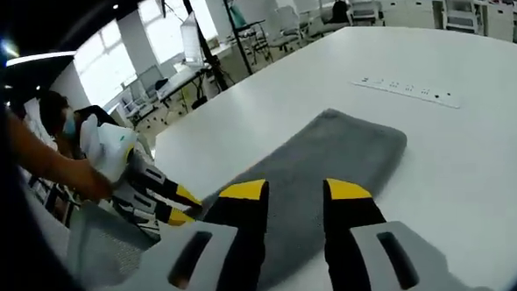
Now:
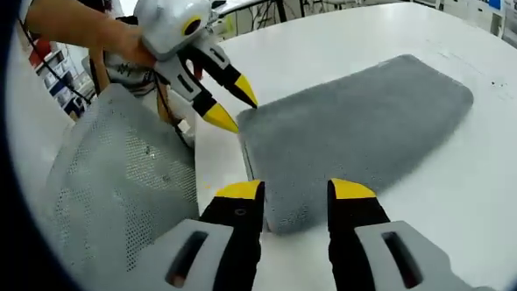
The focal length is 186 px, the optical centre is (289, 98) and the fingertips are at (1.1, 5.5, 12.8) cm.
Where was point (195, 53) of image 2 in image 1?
[138, 176]
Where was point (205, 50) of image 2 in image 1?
[144, 172]
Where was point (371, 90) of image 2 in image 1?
[298, 161]
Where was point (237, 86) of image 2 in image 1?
[178, 195]
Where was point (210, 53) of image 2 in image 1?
[149, 174]
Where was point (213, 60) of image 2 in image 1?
[152, 179]
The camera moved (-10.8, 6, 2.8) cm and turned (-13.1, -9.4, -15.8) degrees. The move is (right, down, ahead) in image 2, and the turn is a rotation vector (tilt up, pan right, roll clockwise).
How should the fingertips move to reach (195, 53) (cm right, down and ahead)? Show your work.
In image 1: (138, 176)
Lens distortion: too large to triangulate
Depth by eye ≈ 21.9 cm
Right of the camera ≈ -12.5 cm
Down from the camera ≈ -6.0 cm
From the fingertips = (right, down, depth) - fingertips = (-12.5, -6.0, 21.9) - (1.1, 5.5, 12.8) = (-13.6, -11.5, 9.1) cm
Is that point where the fingertips would close? no
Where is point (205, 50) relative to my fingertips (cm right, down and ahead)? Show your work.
In image 1: (144, 172)
Lens distortion: too large to triangulate
Depth by eye ≈ 22.1 cm
Right of the camera ≈ -11.2 cm
Down from the camera ≈ -6.4 cm
From the fingertips = (right, down, depth) - fingertips = (-11.2, -6.4, 22.1) - (1.1, 5.5, 12.8) = (-12.3, -11.9, 9.3) cm
Is that point where the fingertips would close? no
